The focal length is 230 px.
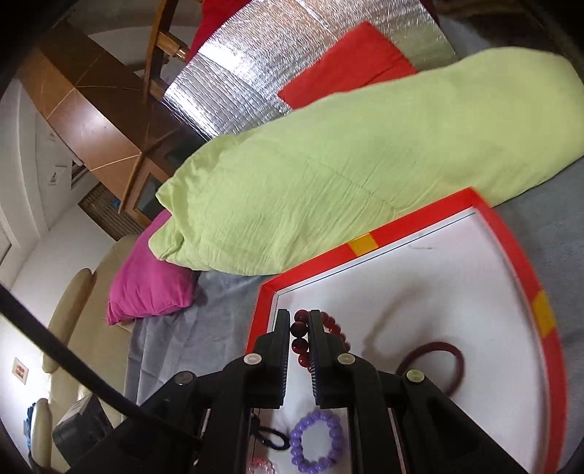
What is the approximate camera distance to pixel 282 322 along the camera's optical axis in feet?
0.360

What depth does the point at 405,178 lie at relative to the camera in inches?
7.29

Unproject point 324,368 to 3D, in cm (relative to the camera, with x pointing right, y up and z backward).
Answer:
(1.0, -4.0, -7.3)

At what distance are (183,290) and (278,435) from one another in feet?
1.246

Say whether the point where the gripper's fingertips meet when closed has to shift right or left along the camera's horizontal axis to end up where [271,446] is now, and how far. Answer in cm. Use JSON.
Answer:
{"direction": "left", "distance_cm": 2.5}

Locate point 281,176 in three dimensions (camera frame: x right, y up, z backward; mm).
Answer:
(-16, 88, -234)

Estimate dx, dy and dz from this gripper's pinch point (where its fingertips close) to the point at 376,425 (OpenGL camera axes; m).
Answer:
(0.020, -0.009, 0.084)

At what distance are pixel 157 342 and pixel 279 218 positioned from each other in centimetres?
52.2

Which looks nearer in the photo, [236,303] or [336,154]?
[336,154]

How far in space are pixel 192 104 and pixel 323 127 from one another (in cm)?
80.3

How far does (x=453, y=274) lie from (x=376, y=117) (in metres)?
0.160

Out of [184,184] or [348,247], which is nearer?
[348,247]

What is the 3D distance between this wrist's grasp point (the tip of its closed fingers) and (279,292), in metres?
0.165

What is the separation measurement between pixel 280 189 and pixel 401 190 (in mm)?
128

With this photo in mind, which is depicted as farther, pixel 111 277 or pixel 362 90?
pixel 111 277

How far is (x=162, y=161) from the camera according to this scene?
2.275 feet

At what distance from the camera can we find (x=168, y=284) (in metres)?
0.446

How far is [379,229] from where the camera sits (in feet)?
0.662

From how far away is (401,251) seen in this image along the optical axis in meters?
0.200

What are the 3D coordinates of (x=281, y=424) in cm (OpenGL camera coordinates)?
(-1.4, -16.1, -17.1)

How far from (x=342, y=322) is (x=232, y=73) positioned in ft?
2.780

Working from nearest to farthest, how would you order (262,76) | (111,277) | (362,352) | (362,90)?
1. (362,352)
2. (362,90)
3. (262,76)
4. (111,277)

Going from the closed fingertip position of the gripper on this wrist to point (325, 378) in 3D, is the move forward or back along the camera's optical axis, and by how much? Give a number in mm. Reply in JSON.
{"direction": "back", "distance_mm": 58}

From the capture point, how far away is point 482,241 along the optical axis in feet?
0.460

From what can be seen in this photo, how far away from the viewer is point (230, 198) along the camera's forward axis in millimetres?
273

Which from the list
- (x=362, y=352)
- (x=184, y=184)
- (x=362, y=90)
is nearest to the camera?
(x=362, y=352)

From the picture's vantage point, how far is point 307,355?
0.114 meters
